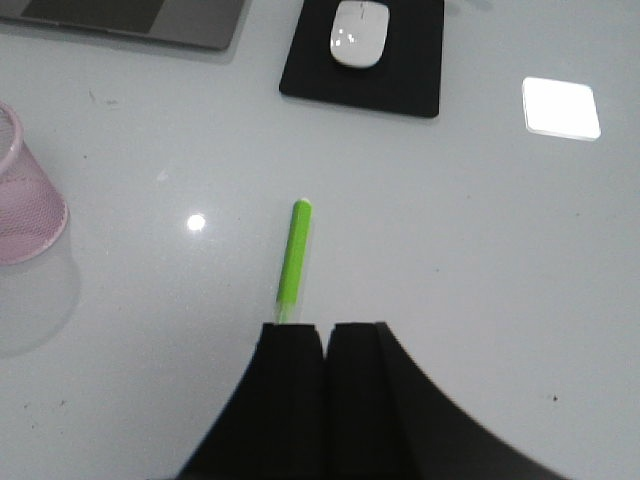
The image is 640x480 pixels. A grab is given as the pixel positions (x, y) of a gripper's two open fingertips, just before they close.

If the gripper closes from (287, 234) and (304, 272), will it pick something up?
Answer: No

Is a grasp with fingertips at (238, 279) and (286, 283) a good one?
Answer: No

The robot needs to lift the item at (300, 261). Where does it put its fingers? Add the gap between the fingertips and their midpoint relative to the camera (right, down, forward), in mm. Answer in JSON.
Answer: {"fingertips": [[272, 249], [317, 256]], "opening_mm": 37, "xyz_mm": [-18, 20, 402]}

